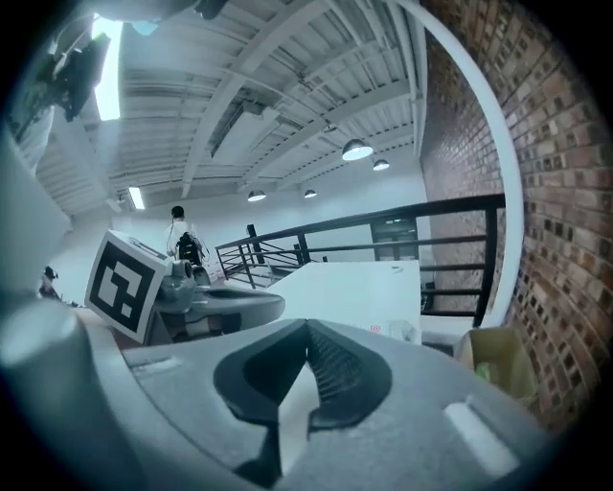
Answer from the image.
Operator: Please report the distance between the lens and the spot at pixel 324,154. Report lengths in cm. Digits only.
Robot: 441.1
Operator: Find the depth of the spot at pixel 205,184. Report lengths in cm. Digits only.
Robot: 392.0
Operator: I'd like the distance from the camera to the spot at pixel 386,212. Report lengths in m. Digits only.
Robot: 0.832
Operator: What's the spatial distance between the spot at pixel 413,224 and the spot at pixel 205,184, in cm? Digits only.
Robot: 788.3
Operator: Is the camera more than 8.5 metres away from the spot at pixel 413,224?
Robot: No
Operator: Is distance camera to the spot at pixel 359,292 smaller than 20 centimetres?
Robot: No
